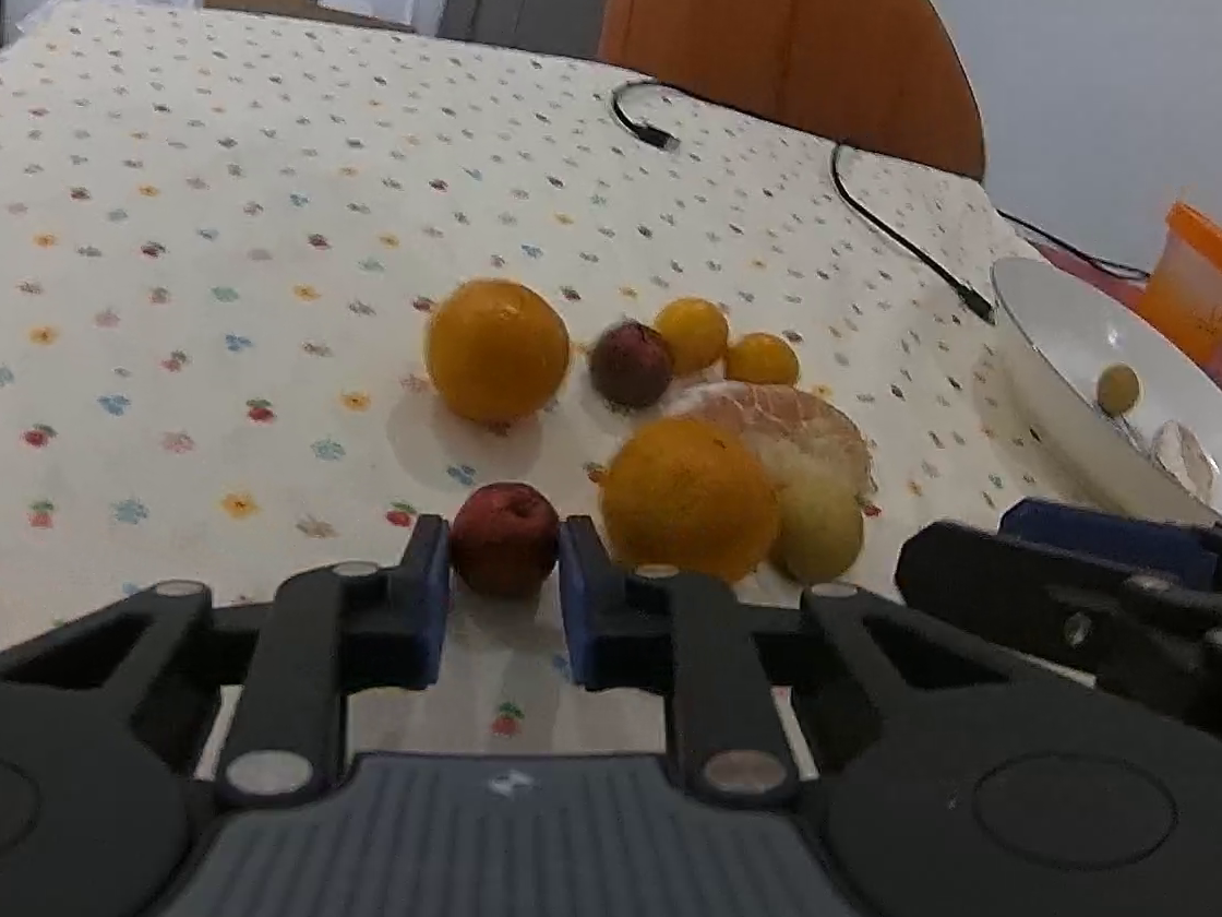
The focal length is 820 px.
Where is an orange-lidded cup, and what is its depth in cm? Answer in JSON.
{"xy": [1200, 289], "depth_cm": 40.5}
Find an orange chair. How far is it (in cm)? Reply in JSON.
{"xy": [791, 27], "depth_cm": 68.2}
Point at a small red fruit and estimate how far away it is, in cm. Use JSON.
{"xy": [505, 536], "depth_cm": 14.6}
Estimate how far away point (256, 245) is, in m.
0.256
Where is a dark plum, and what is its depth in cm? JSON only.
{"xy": [629, 366], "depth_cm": 23.2}
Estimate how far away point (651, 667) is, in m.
0.100
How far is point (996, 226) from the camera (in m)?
0.541
